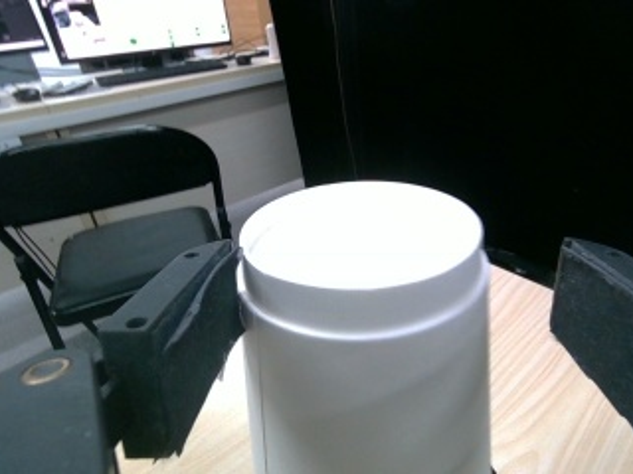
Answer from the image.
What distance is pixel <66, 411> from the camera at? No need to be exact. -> That's 6 cm.
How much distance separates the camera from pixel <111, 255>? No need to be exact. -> About 109 cm from the camera.
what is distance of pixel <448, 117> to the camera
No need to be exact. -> Roughly 106 cm.
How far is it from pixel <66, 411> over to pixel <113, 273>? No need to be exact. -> That's roughly 106 cm.
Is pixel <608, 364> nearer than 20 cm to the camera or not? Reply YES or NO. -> YES
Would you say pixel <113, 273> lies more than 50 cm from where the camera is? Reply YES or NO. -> YES
